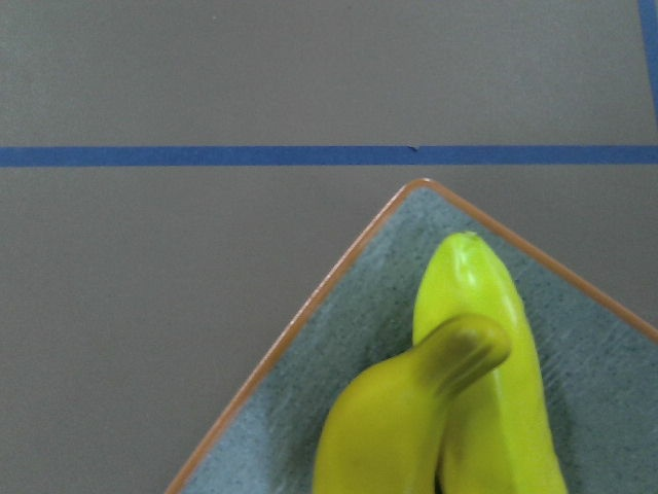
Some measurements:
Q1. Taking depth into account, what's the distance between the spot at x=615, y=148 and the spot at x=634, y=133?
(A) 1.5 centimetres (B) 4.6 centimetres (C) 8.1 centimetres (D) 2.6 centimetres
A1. (A) 1.5 centimetres

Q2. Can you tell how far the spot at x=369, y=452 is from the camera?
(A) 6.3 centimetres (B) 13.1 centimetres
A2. (B) 13.1 centimetres

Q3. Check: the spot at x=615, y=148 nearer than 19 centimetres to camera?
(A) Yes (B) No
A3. (B) No

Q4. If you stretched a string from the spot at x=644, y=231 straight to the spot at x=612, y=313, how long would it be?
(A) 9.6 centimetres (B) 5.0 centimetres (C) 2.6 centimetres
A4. (A) 9.6 centimetres

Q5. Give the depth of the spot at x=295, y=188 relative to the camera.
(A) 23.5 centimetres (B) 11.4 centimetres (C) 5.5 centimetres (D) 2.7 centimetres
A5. (A) 23.5 centimetres

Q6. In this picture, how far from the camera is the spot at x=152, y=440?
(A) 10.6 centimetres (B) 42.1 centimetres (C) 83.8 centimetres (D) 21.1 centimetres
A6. (D) 21.1 centimetres

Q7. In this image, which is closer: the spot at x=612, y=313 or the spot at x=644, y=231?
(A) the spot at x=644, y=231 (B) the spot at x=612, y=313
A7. (B) the spot at x=612, y=313

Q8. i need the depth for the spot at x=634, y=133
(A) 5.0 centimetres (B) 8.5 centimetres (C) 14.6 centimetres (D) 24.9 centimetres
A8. (D) 24.9 centimetres

